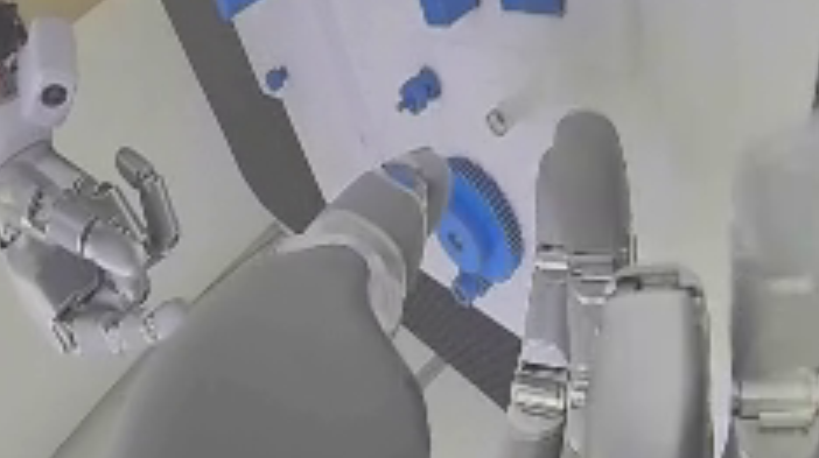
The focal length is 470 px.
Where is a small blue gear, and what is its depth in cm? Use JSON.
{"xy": [481, 239], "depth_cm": 22.7}
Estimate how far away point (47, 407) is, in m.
1.111
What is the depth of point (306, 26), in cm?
25.0
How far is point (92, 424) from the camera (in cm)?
140.8
